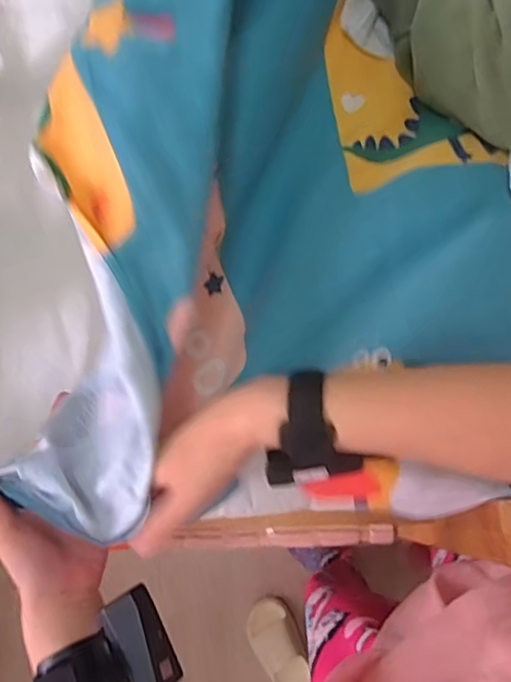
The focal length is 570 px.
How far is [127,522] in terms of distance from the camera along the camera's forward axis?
0.410 meters

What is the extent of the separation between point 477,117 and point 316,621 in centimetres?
65.2

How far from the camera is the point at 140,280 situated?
42.1 centimetres

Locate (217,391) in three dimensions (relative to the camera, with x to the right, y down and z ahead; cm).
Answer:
(-3.5, 4.6, 52.5)

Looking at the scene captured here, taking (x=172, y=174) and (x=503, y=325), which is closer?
(x=172, y=174)

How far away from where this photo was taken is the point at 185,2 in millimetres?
438

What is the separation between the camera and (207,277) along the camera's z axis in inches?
21.77

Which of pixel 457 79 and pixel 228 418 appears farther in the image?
pixel 457 79

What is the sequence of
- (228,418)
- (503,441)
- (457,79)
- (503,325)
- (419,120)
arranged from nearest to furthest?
(503,441), (228,418), (503,325), (457,79), (419,120)

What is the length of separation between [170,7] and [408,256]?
282 millimetres

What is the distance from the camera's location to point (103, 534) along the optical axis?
419 millimetres

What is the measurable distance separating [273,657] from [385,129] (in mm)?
1096

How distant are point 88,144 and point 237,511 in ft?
1.137

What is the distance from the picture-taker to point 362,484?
0.453 m

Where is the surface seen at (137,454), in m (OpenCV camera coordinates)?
(-0.082, 0.078, 0.400)

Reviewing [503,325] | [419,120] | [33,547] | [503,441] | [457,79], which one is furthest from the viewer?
[419,120]

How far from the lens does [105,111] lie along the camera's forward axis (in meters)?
0.429

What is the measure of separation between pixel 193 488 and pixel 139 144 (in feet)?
0.827

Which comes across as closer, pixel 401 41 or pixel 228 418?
pixel 228 418

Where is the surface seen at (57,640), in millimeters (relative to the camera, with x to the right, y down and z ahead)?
(-140, 211, 415)

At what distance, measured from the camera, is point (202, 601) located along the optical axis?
4.162ft

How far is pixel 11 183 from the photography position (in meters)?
0.565

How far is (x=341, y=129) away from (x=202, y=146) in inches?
8.00
